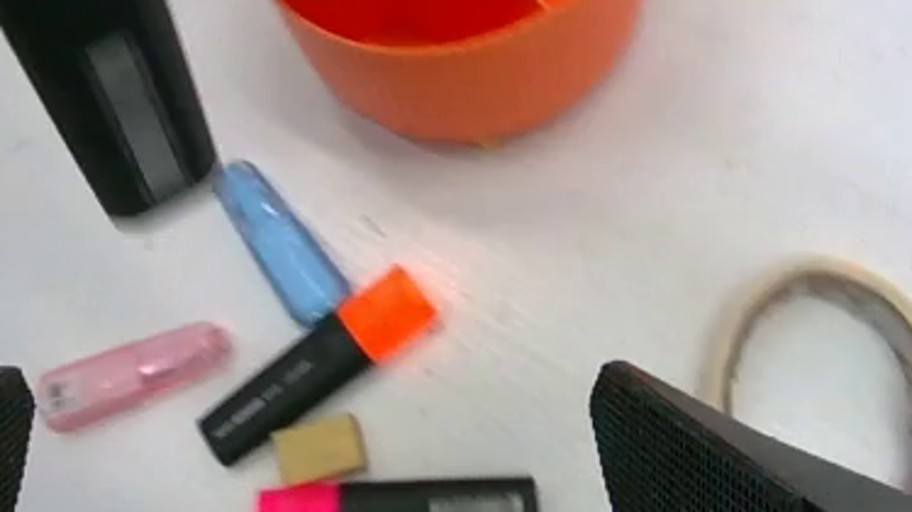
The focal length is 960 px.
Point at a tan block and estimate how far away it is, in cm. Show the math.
Position in the image: (323, 447)
Opposite edges: (277, 457), (361, 442)
Size in the image = √((361 − 277)² + (457 − 442)²) = 85 px
Actual size ≈ 3.3 cm
Depth = focal length × actual size ÷ size in the image = 960 × 3.3 ÷ 85 = 37.3 cm
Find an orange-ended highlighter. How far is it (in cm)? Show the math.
Position in the image: (323, 364)
Opposite edges: (207, 441), (426, 290)
Size in the image = √((426 − 207)² + (441 − 290)²) = 266 px
Actual size ≈ 10.5 cm
Depth = focal length × actual size ÷ size in the image = 960 × 10.5 ÷ 266 = 37.9 cm
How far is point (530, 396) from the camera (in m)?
0.36
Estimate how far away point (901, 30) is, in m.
0.37
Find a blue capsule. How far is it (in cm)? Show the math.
Position in the image: (281, 245)
Opposite edges: (252, 258), (298, 223)
Size in the image = √((298 − 252)² + (258 − 223)²) = 58 px
Actual size ≈ 2.5 cm
Depth = focal length × actual size ÷ size in the image = 960 × 2.5 ÷ 58 = 41.4 cm
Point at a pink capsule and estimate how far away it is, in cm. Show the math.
Position in the image: (132, 374)
Opposite edges: (125, 345), (145, 402)
Size in the image = √((145 − 125)² + (402 − 345)²) = 60 px
Actual size ≈ 2.6 cm
Depth = focal length × actual size ÷ size in the image = 960 × 2.6 ÷ 60 = 41.6 cm
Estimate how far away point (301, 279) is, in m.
0.39
